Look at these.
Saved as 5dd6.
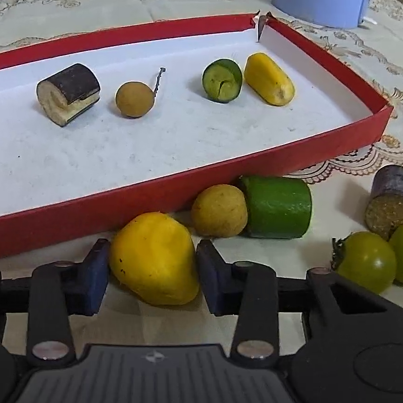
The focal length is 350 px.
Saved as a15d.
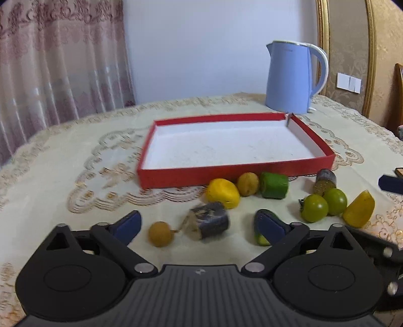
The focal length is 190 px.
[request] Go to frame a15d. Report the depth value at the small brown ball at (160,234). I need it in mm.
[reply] It's roughly 177mm from the lens.
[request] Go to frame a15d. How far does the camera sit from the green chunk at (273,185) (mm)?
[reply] Close to 223mm.
